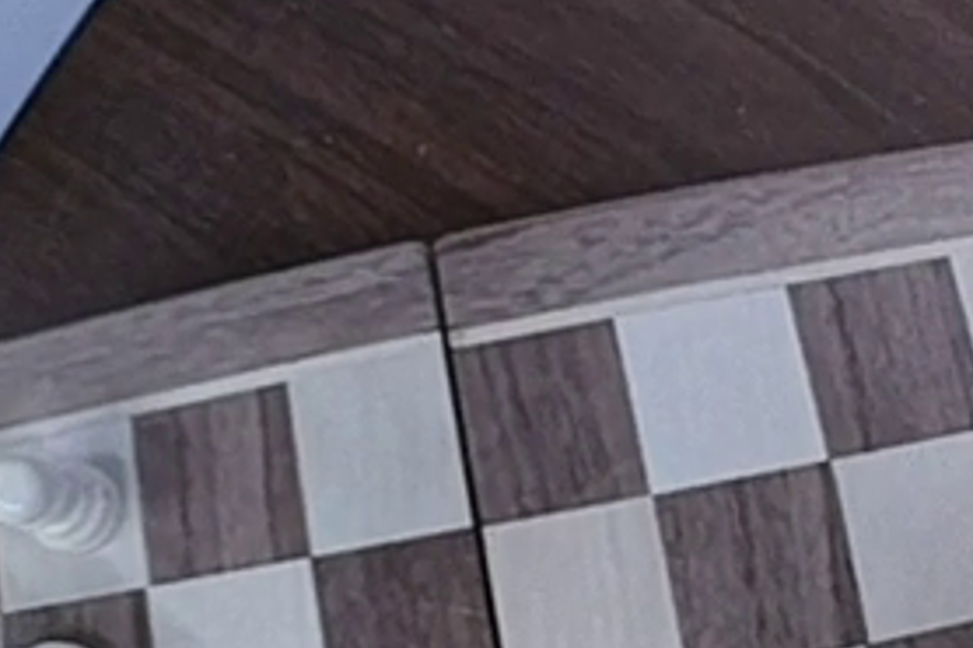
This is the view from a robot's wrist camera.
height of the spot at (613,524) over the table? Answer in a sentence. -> Relative to the table, the height of the spot at (613,524) is 1.0 inches.
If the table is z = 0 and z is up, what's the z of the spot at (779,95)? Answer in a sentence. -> Measured up from the table, the spot at (779,95) is at 0.0 inches.
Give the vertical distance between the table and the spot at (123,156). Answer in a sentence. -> The spot at (123,156) is 0.0 inches above the table.
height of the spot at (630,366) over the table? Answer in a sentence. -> Relative to the table, the height of the spot at (630,366) is 1.0 inches.
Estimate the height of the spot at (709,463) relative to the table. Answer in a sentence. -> Measured up from the table, the spot at (709,463) is at 1.0 inches.
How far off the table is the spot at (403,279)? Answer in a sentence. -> Relative to the table, the height of the spot at (403,279) is 1.0 inches.
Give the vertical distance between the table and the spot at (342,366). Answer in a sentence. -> Relative to the table, the height of the spot at (342,366) is 1.0 inches.
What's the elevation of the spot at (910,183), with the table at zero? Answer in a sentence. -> Relative to the table, the height of the spot at (910,183) is 1.0 inches.
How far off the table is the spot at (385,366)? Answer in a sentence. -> The spot at (385,366) is 1.0 inches above the table.
